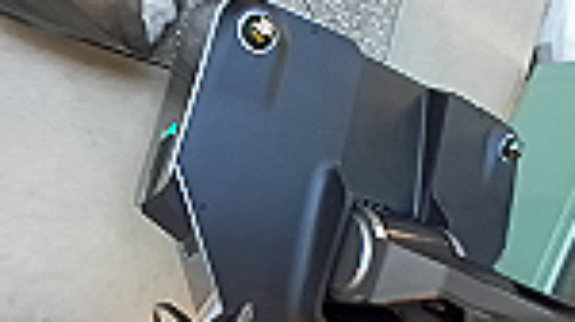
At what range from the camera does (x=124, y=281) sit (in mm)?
703

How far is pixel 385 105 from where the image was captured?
590 millimetres

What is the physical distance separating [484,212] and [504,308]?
1.364 feet

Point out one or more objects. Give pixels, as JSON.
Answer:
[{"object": "greenish panel", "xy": [542, 166]}]

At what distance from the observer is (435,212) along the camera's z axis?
1.963 ft

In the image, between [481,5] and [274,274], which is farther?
[481,5]

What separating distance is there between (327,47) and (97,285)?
61.7cm

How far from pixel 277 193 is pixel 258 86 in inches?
5.48

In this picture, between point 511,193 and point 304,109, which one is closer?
point 304,109

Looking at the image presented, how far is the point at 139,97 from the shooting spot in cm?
67.4

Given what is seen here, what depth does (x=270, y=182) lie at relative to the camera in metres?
0.446

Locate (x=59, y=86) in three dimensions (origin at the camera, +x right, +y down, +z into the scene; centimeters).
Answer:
(-39.9, -13.1, 62.4)

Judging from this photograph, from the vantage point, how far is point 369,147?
56.9cm

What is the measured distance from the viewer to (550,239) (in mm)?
848

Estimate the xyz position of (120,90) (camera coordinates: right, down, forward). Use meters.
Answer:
(-0.310, -0.132, 0.660)

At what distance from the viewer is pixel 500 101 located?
1.082 m

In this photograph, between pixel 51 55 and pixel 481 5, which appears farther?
pixel 481 5

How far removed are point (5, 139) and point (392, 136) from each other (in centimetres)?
66.0
